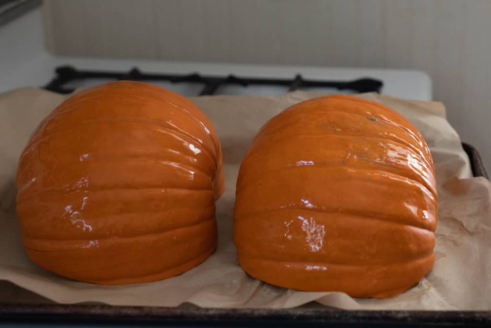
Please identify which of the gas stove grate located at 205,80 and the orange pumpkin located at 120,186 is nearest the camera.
The orange pumpkin
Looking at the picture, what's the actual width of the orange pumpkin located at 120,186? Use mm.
196 millimetres
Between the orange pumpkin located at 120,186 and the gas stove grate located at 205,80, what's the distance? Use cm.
51.3 centimetres
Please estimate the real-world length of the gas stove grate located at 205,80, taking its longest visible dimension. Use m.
0.468 metres
